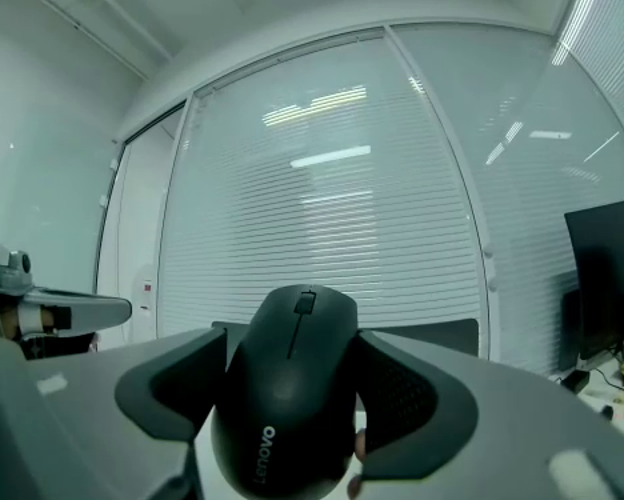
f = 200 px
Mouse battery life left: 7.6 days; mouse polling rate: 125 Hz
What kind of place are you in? An office with glass walls
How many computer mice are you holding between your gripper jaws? You are holding one computer mouse.
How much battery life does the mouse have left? The mouse has 7.6 days of battery life left.
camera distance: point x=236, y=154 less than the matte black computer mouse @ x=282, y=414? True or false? false
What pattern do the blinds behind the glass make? The blinds make a pattern of thin horizontal stripes.
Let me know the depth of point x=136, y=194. 1.567 m
